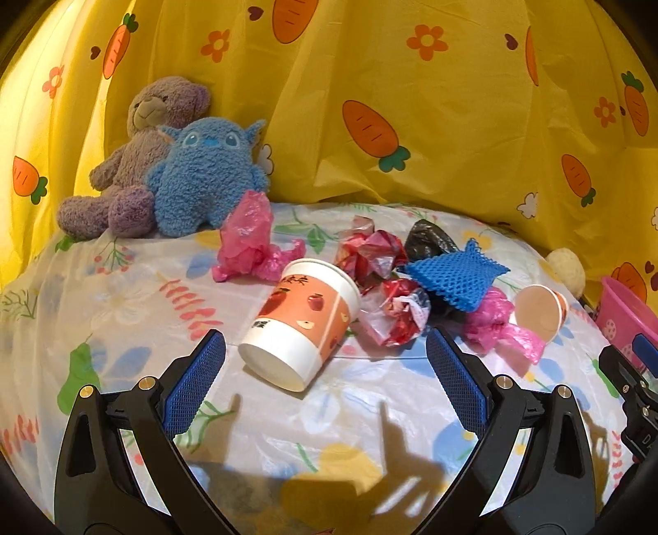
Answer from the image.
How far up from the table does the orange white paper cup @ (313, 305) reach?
Roughly 0.066 metres.
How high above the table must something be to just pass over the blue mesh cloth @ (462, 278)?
Roughly 0.066 metres.
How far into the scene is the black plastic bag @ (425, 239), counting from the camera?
Roughly 0.305 metres.
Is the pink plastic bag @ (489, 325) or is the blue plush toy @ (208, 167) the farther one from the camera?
The blue plush toy.
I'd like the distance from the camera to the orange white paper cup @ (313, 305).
Roughly 0.164 metres.
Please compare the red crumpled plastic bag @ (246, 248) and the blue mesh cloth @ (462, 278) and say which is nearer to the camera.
The blue mesh cloth.
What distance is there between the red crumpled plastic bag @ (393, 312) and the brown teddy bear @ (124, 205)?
Roughly 0.356 metres.
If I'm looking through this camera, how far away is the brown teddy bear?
Roughly 0.254 metres.
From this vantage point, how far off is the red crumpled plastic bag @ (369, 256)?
Roughly 0.251 metres.
